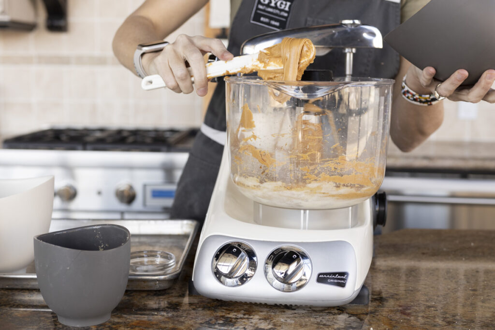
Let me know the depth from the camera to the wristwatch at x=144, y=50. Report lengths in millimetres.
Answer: Somewhere near 1422 millimetres.
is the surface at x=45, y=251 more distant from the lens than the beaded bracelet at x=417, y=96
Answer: no
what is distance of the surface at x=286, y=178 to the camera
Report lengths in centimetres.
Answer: That's 113.8 centimetres.
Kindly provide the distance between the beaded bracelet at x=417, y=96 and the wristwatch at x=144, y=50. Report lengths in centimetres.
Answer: Estimated: 49.7 centimetres.
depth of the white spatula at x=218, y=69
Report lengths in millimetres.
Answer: Roughly 1252 millimetres from the viewpoint.
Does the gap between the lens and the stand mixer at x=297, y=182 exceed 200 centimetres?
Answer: no
